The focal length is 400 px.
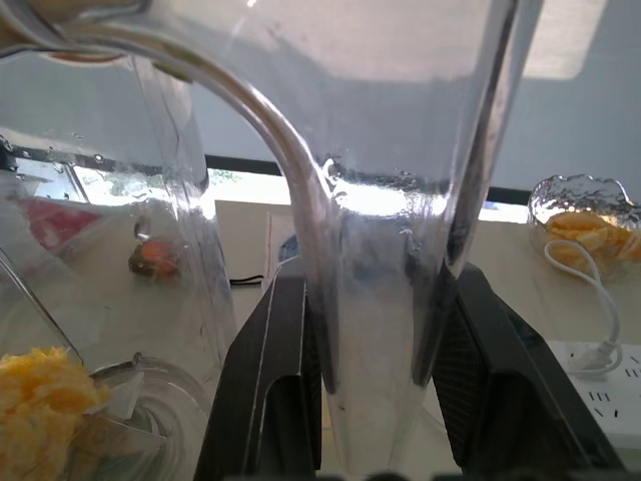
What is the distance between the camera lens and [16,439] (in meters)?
0.139

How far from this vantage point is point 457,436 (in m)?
0.070

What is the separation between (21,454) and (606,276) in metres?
0.565

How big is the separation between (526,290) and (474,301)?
459mm

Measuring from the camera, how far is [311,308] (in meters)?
0.072

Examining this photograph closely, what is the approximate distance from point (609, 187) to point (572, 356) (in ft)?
1.264

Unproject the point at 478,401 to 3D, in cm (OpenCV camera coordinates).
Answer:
(2.5, 2.5, 6.2)

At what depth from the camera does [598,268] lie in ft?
1.553

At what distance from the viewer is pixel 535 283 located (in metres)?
0.479

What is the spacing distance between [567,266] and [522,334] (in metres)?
0.489

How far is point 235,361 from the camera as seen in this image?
0.203ft

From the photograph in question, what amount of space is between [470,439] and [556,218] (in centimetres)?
52.9

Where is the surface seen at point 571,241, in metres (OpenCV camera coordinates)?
(0.298, -0.001, 0.463)

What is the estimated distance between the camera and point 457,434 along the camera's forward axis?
70mm

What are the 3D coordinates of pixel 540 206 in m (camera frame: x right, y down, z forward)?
(0.303, -0.048, 0.539)

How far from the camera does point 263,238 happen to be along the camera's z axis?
52.6cm

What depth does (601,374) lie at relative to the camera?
346mm
